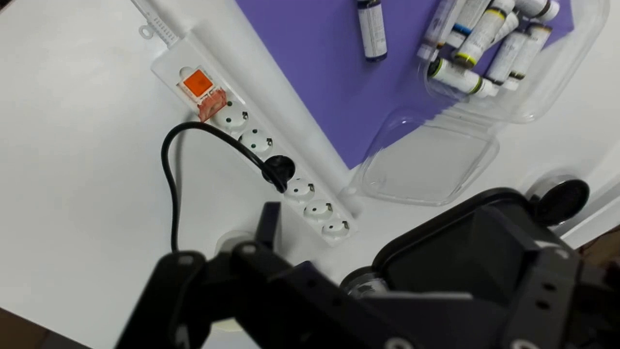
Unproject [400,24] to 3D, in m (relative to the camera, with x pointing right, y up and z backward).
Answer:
(0.099, 0.169, -0.396)

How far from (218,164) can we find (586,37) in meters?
0.491

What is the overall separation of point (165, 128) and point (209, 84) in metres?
0.089

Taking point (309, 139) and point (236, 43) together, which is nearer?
point (236, 43)

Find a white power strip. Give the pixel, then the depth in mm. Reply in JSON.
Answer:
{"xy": [310, 193], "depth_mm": 452}

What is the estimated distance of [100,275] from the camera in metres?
0.496

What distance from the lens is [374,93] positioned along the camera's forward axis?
432 mm

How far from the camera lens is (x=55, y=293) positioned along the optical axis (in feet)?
1.631

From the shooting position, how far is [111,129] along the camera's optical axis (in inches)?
15.58

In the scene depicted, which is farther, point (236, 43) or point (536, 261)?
point (236, 43)

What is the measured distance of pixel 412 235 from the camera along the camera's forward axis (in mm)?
565

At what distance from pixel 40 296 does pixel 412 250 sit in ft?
1.784

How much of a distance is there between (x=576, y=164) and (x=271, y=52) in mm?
509

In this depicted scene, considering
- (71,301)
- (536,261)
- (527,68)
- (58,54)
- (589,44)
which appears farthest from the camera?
(71,301)

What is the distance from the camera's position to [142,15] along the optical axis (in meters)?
0.344

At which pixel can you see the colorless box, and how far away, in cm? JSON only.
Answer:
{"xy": [539, 87], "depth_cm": 47.5}

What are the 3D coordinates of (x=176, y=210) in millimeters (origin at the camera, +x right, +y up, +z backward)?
(-173, -43, -455)

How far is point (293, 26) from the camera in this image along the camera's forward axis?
1.232 feet

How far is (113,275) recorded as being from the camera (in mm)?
500
